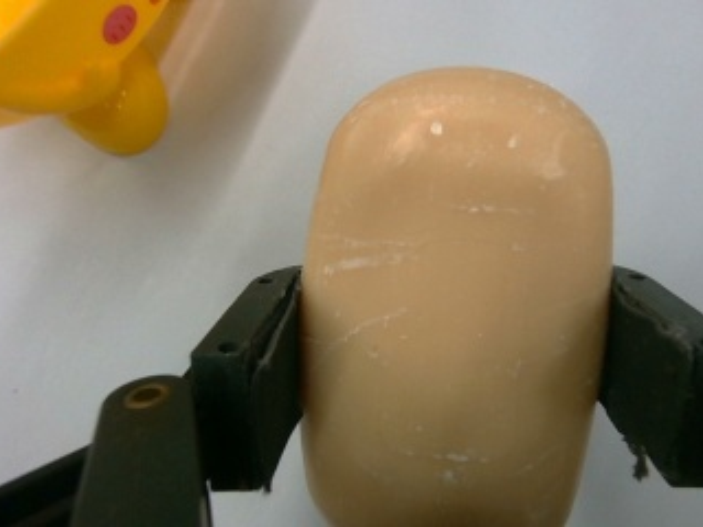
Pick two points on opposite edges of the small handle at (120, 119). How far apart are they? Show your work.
Physical span ~ 2.8 cm
Edges: (93, 144), (163, 81)
Apparent span = sqrt((163 - 93)**2 + (144 - 81)**2) = 94 px
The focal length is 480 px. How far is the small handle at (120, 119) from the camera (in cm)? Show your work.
Depth = focal length * physical span / apparent span = 480 * 2.8 / 94 = 14.3 cm
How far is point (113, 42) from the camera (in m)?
0.109
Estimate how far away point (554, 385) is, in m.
0.080
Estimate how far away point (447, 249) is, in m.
0.077
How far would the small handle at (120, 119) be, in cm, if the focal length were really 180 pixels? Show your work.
Depth = focal length * physical span / apparent span = 180 * 2.8 / 94 = 5.4 cm
